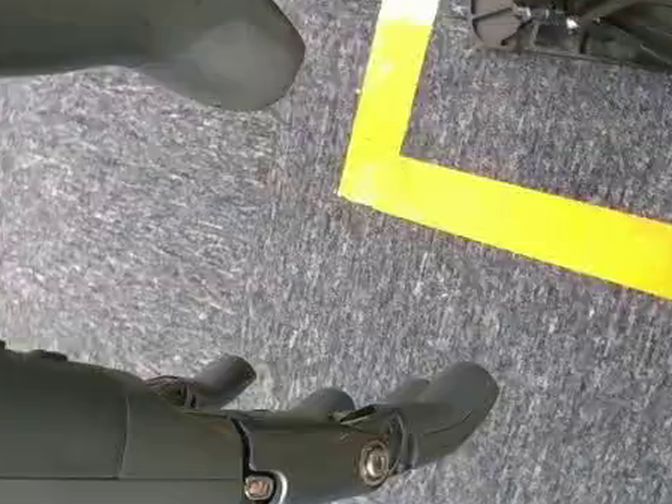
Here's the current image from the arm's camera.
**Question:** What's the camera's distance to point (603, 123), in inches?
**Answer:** It's roughly 22 inches from the lens.

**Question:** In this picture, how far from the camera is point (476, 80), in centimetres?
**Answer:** About 60 centimetres from the camera.

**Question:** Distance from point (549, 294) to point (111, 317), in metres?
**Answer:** roughly 0.57 metres

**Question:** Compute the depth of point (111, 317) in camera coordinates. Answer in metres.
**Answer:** That's 0.87 metres.

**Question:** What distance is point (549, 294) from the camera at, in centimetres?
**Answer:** Approximately 57 centimetres.

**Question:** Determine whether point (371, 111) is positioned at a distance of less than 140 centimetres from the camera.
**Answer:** Yes

